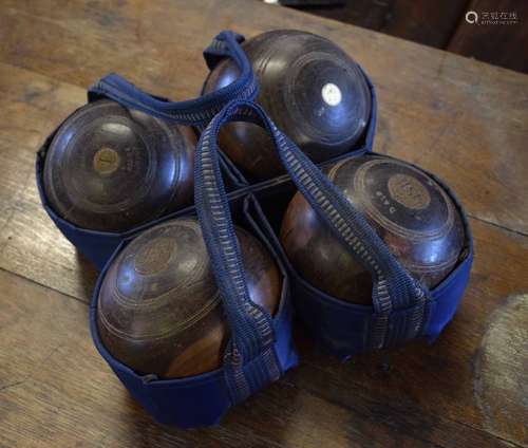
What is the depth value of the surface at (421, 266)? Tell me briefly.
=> About 0.594 m.
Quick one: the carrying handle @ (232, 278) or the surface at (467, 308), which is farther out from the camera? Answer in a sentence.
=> I'd go with the surface at (467, 308).
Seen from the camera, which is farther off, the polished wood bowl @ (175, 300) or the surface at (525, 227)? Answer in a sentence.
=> The surface at (525, 227) is further.
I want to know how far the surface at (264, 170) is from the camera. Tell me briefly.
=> 0.673 m from the camera.
